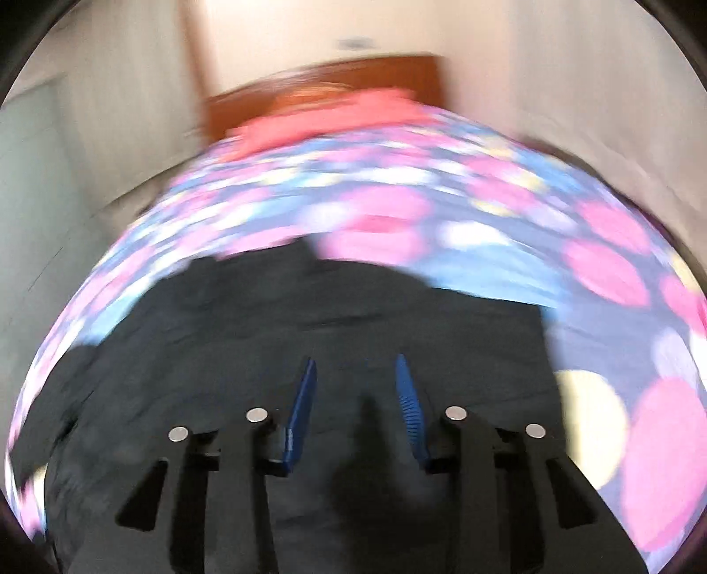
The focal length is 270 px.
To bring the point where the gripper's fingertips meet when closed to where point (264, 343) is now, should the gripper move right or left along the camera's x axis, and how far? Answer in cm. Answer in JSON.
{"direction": "left", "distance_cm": 8.2}

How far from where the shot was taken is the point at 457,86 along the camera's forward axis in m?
1.021

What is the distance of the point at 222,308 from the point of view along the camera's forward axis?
269 mm

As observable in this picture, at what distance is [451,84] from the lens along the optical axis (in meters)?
1.078

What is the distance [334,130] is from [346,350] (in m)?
1.031

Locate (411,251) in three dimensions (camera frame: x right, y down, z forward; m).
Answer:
(0.064, -0.055, 0.318)

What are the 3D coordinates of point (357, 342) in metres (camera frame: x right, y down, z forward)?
(0.000, 0.036, 0.211)

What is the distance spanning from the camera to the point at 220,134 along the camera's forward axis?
128.2 cm

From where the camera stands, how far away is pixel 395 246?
32.9 cm

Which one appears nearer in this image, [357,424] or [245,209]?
[357,424]

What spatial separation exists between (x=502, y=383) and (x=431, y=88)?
1.604 metres

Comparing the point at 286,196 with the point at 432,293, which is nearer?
the point at 432,293

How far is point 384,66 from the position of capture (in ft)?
3.567

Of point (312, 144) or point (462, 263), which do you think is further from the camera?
point (312, 144)

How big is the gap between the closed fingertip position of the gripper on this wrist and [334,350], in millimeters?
83

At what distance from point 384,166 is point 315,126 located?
62.6 centimetres

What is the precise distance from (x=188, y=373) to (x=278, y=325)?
0.337ft

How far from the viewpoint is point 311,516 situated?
0.123 metres

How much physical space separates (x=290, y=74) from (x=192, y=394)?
1.636 meters

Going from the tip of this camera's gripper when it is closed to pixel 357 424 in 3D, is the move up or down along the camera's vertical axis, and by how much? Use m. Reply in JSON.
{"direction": "down", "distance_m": 0.048}

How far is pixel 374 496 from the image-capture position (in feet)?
0.422

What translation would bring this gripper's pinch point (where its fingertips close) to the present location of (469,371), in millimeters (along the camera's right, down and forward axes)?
(76, 15, 44)

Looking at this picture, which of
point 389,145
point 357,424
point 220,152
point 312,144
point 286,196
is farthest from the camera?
point 220,152

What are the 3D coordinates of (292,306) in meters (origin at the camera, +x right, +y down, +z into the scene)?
(-0.062, 0.009, 0.254)

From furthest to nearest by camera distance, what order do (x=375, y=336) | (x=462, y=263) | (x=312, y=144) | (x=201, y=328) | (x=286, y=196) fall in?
(x=312, y=144) → (x=286, y=196) → (x=462, y=263) → (x=201, y=328) → (x=375, y=336)

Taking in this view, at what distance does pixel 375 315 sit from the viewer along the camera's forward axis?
22.8cm

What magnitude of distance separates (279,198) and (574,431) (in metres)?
0.589
